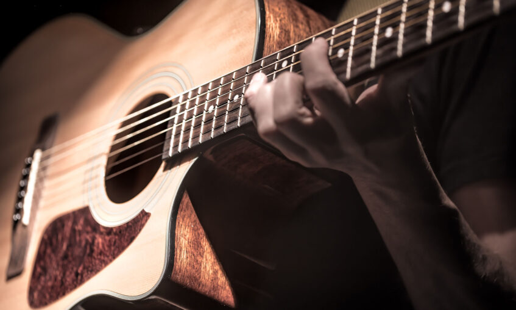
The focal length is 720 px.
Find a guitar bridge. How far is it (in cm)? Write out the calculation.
Position in the image: (28, 198)
Endpoints: (10, 277), (47, 118)
Span in pixels = sqrt((47 - 10)**2 + (277 - 118)**2) = 163 px
Physical span ~ 17.5 cm
Distance from the camera = focal length * physical span / span in pixels = 720 * 17.5 / 163 = 77.3 cm
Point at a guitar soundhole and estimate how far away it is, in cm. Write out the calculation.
Position in the image: (137, 155)
Endpoints: (114, 202), (161, 94)
Span in pixels = sqrt((161 - 114)**2 + (202 - 94)**2) = 118 px
Physical span ~ 11.3 cm
Distance from the camera = focal length * physical span / span in pixels = 720 * 11.3 / 118 = 68.9 cm
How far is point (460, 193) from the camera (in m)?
0.544
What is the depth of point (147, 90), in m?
0.700
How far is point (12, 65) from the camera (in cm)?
96.3
